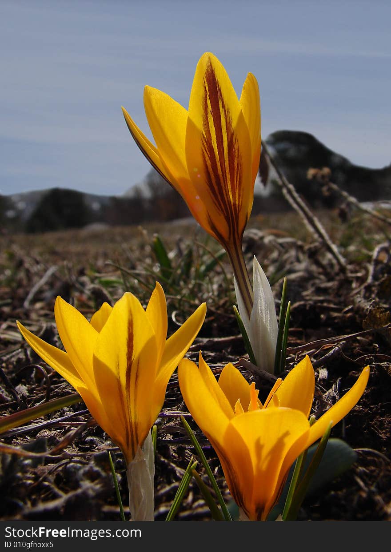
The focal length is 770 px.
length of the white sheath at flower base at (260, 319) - 2.3 centimeters
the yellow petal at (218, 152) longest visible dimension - 3.6 centimeters
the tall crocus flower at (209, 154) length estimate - 4.9 centimeters
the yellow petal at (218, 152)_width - 1.2 centimeters
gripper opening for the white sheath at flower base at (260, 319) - 0.7 centimeters
